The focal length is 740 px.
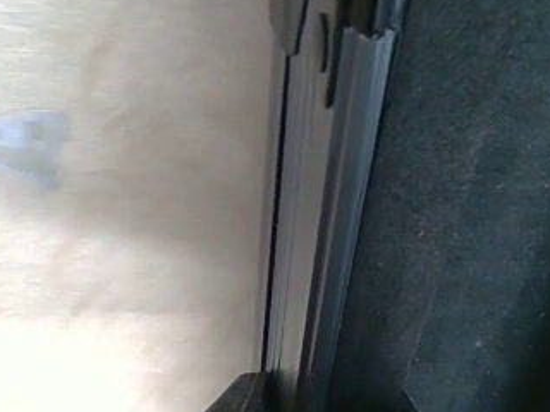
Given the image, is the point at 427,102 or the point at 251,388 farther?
the point at 251,388

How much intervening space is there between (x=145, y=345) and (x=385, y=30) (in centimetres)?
11.8

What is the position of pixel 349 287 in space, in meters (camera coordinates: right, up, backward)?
(0.011, -0.011, -0.102)

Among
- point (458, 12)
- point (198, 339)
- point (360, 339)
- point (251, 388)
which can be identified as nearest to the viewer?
point (458, 12)

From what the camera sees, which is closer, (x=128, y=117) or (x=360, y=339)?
(x=360, y=339)

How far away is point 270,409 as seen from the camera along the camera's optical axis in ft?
0.437

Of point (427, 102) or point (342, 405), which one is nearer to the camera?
point (427, 102)

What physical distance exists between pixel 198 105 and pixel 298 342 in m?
0.046

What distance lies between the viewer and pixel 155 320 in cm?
17.1

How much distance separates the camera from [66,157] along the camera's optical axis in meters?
0.137

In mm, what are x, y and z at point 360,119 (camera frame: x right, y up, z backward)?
(10, 10, -87)

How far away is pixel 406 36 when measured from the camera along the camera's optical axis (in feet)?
0.267

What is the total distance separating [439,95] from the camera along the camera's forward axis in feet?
0.281

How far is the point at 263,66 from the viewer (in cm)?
12.9

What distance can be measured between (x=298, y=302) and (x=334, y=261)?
0.051ft

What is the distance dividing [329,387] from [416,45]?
2.22 inches

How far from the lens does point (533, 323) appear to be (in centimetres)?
14.7

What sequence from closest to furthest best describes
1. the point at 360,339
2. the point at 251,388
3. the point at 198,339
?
1. the point at 360,339
2. the point at 251,388
3. the point at 198,339

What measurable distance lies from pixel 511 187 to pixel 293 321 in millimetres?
44

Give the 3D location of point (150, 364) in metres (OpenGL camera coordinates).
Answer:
(-0.030, -0.039, -0.183)

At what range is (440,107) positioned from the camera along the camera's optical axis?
0.284 feet

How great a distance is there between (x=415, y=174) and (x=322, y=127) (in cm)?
1.3

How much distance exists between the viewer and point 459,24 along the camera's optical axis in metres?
0.081
